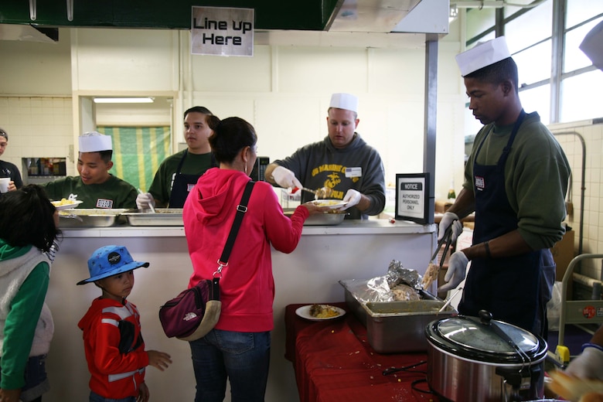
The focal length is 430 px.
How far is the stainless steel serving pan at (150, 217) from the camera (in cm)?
215.4
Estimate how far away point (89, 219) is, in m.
2.113
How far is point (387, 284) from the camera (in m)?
1.876
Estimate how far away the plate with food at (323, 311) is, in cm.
198.6
